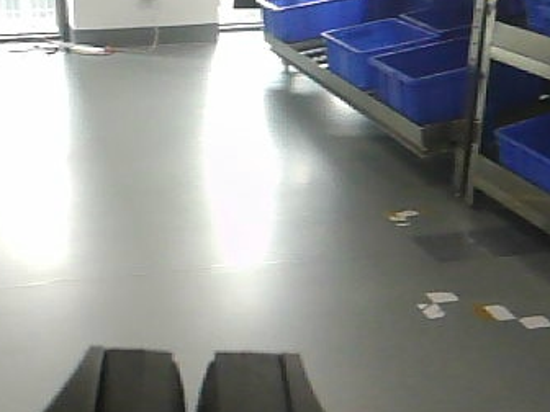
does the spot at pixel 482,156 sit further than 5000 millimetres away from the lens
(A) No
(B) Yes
(A) No
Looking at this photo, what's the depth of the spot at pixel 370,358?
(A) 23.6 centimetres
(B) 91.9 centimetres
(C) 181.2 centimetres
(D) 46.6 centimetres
(C) 181.2 centimetres
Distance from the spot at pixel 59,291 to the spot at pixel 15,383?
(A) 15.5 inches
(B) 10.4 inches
(A) 15.5 inches
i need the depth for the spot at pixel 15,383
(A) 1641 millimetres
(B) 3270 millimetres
(A) 1641 millimetres
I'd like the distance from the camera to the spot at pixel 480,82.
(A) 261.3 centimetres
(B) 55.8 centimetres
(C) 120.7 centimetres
(A) 261.3 centimetres
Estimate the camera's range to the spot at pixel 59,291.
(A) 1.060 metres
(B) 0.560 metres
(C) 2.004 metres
(C) 2.004 metres
